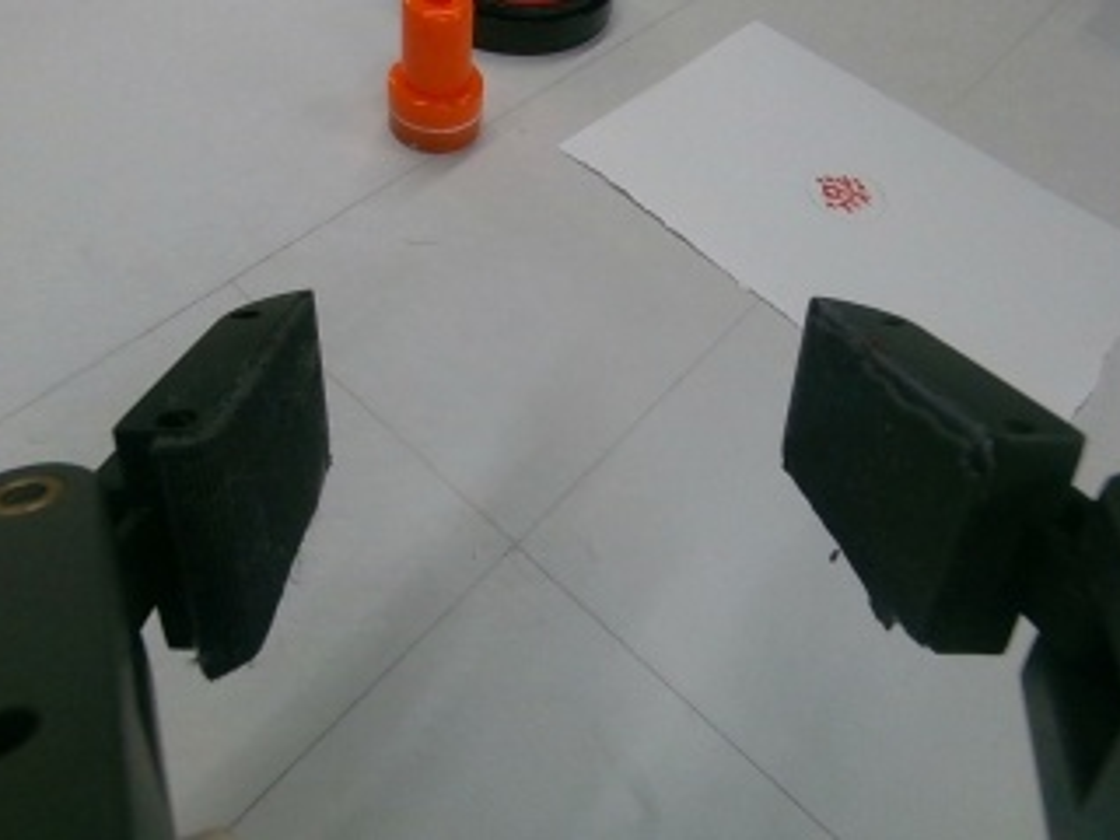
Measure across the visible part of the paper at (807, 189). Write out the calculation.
Real size ≈ 14.5 cm
Edge pixels: (642, 94), (1100, 358)
Apparent size = √((1100 - 642)² + (358 - 94)²) = 529 px
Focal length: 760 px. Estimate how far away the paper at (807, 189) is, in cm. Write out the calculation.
Depth = focal length × real size / apparent size = 760 × 14.5 / 529 = 20.8 cm
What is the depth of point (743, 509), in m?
0.161
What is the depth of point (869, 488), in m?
0.095
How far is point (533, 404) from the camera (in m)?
0.168
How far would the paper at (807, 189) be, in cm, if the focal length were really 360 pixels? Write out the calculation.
Depth = focal length × real size / apparent size = 360 × 14.5 / 529 = 9.9 cm
